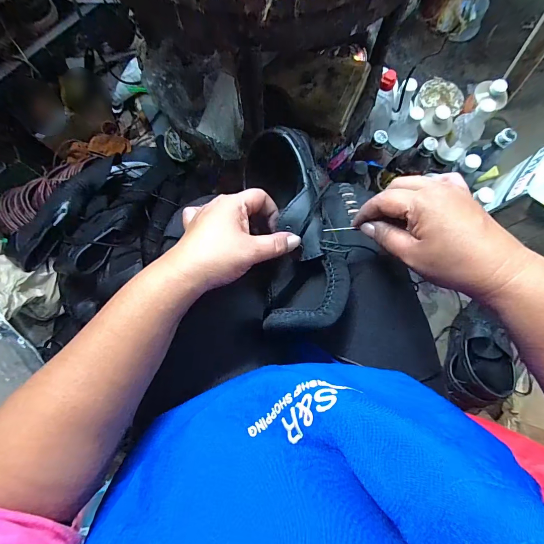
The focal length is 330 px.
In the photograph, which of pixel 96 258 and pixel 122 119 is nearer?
pixel 96 258

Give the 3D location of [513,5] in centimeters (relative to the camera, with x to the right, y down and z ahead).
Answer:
(66.8, -73.6, 91.1)

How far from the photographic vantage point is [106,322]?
0.789 ft

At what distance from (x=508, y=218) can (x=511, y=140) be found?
0.16 m

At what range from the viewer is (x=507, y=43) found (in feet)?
2.98

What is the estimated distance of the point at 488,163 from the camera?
718 mm

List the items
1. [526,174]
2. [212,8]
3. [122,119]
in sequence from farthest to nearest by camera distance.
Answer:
[122,119]
[526,174]
[212,8]

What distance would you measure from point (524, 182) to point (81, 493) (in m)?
0.78

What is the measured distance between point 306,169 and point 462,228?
0.15m

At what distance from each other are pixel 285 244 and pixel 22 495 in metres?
0.25

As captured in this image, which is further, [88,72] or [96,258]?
[88,72]

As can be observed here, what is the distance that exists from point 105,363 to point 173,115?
0.42m

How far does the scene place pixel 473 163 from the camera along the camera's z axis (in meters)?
0.64

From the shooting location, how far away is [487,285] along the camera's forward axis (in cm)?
23.3

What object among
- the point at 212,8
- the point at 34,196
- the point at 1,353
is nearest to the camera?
the point at 212,8

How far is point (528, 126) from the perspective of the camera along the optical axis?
0.82m

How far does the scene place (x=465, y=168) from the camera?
25.81 inches

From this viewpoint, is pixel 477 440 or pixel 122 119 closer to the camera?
pixel 477 440

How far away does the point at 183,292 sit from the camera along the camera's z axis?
0.832 feet

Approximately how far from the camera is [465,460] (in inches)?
8.17

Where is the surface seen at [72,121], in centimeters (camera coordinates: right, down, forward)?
(-46.3, -34.8, 76.4)

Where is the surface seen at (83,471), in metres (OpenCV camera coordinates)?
(-0.129, 0.137, 0.226)
